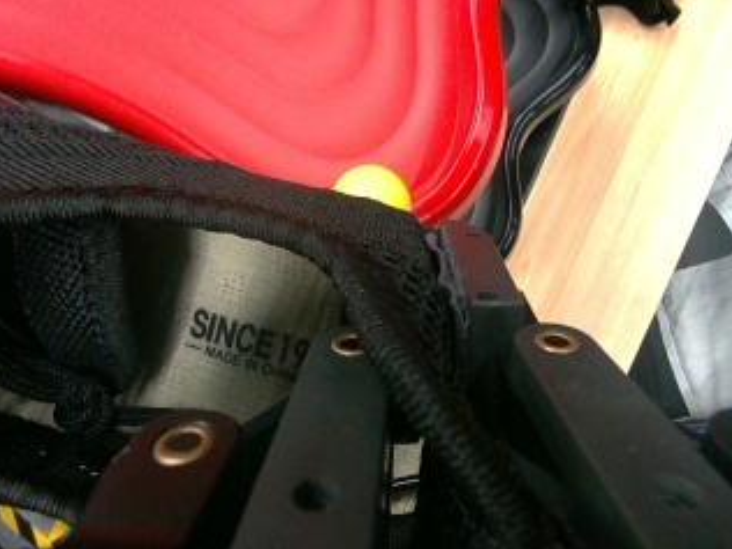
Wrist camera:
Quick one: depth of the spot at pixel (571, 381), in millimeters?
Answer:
The spot at pixel (571, 381) sits about 69mm away.
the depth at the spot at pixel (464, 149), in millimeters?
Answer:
The spot at pixel (464, 149) sits about 208mm away.
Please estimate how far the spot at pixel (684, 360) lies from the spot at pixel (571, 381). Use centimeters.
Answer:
Roughly 53.1cm in a straight line.
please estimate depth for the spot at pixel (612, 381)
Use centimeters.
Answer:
Close to 6.8cm.
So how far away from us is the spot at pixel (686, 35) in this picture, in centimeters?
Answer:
About 46.9cm from the camera.
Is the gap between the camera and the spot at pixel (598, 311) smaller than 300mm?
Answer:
Nope
